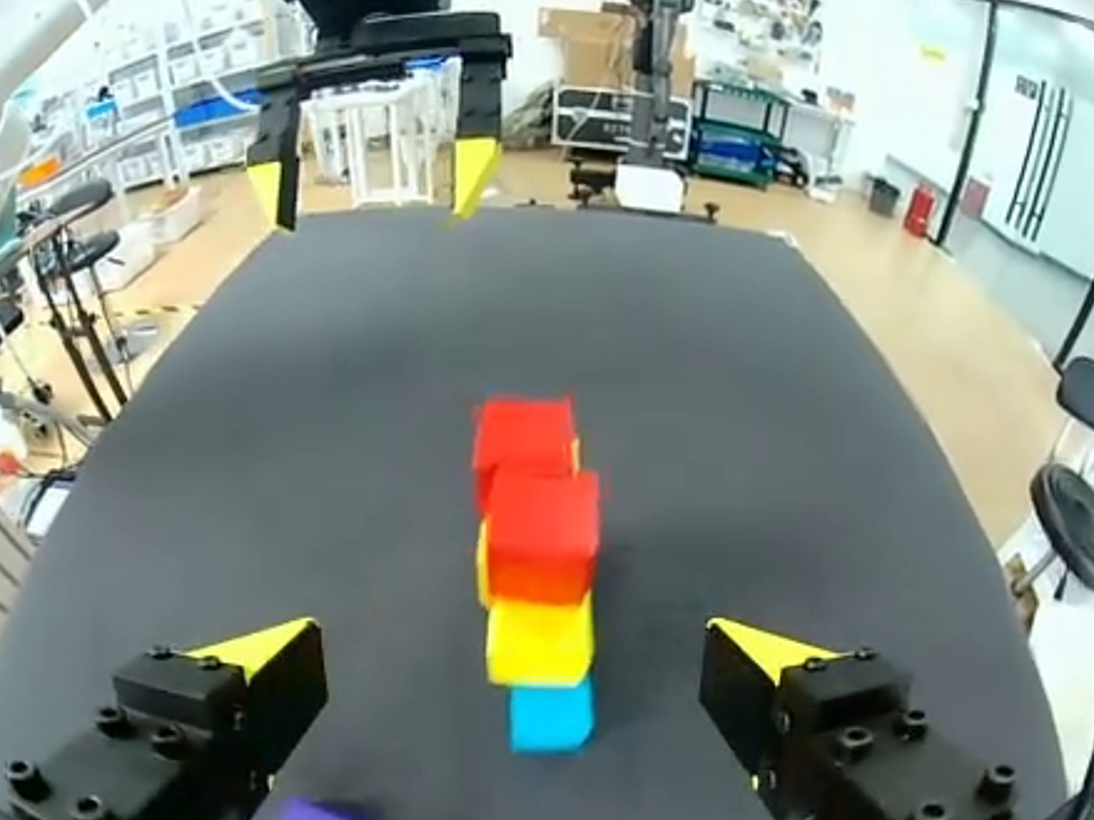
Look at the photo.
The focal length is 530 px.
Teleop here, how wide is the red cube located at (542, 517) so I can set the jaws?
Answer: Something like 29 mm.
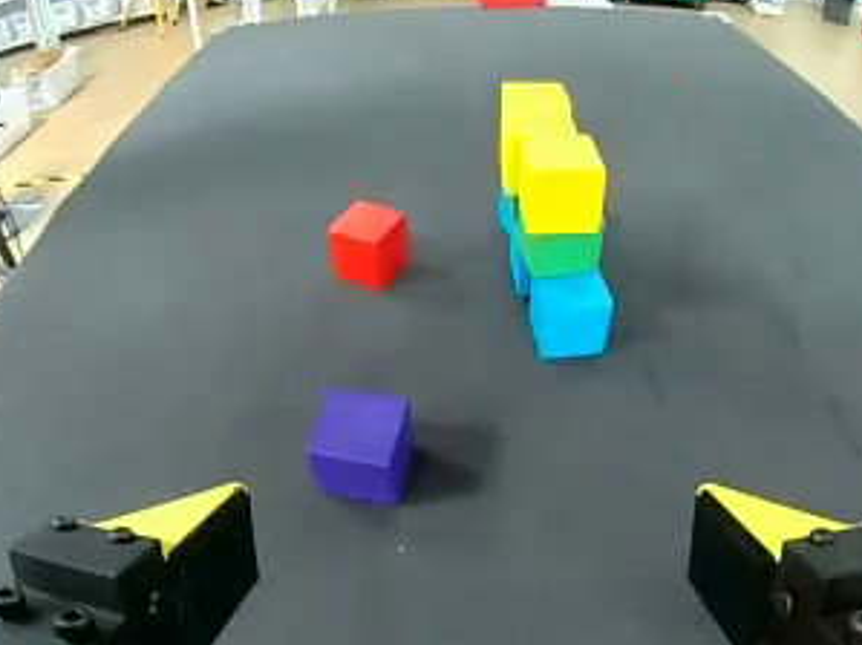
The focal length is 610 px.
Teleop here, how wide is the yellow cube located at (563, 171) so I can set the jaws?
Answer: Something like 33 mm.
